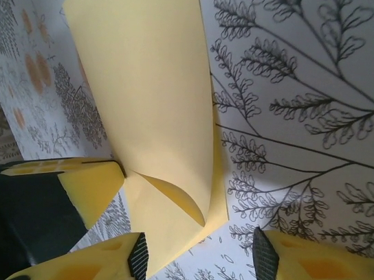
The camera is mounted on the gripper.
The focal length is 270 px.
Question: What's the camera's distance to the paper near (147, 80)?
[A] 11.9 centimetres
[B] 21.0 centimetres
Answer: A

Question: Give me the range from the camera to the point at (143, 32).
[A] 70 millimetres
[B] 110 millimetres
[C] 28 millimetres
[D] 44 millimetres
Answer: B

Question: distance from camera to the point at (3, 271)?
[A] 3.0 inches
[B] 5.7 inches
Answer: B

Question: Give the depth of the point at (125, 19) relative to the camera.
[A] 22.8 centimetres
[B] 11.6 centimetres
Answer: B

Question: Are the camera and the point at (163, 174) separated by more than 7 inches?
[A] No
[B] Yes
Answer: A

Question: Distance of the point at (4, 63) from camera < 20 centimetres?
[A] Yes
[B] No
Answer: B

